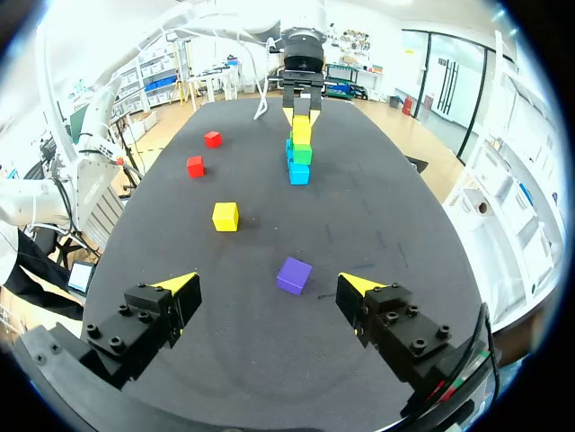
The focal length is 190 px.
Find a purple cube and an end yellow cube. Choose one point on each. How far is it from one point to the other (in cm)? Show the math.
Purple cube: pixel (294, 274), depth ≈ 19.3 cm
End yellow cube: pixel (226, 215), depth ≈ 24.9 cm
Gap in the image plane ≈ 10.4 cm
Depth gap = 24.9 − 19.3 = 5.6 cm
Distance = √(gap in the image plane² + depth gap²) = √(10.4² + 5.6²) = 11.8 cm
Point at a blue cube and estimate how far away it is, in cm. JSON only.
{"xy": [298, 171], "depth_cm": 31.9}
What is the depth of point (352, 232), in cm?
26.4
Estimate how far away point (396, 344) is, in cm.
4.1
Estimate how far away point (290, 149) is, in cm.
36.3
